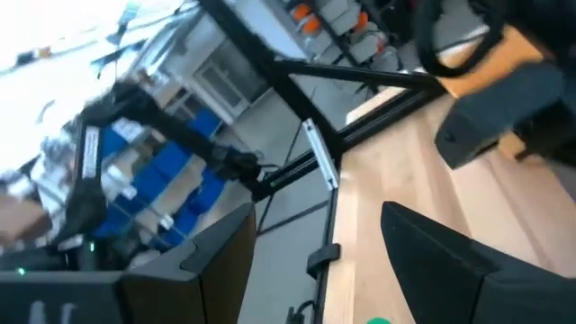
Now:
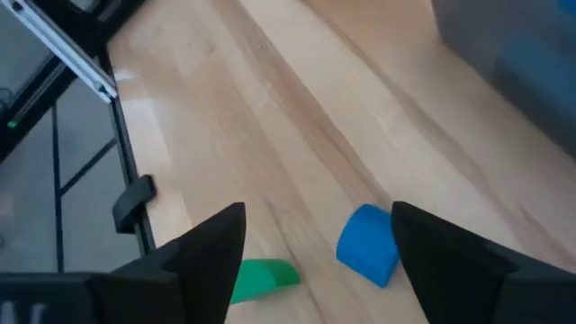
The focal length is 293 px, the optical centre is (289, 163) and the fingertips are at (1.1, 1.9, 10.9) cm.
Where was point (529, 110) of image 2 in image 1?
out of view
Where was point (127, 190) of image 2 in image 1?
[322, 248]
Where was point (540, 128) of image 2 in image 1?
out of view
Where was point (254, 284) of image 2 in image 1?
out of view
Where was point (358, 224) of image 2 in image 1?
out of view
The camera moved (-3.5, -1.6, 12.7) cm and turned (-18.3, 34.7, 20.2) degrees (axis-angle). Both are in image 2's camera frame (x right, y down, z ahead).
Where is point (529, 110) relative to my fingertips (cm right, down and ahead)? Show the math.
In image 1: out of view, so can't triangulate
Depth ≈ 14.3 cm
Right of the camera ≈ 11.9 cm
Down from the camera ≈ -2.6 cm
From the fingertips = (right, down, depth) − fingertips = (11.9, -2.6, 14.3) − (1.1, 1.9, 10.9) = (10.8, -4.5, 3.4) cm
Is that point where the fingertips would close? no
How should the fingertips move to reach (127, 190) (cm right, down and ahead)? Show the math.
In image 1: (322, 248)
Lens distortion: small, but the point shifts too little to triangulate reliably
Depth ≈ 27.4 cm
Right of the camera ≈ -15.3 cm
Down from the camera ≈ 2.5 cm
From the fingertips = (right, down, depth) − fingertips = (-15.3, 2.5, 27.4) − (1.1, 1.9, 10.9) = (-16.4, 0.6, 16.5) cm
Is that point where the fingertips would close? no
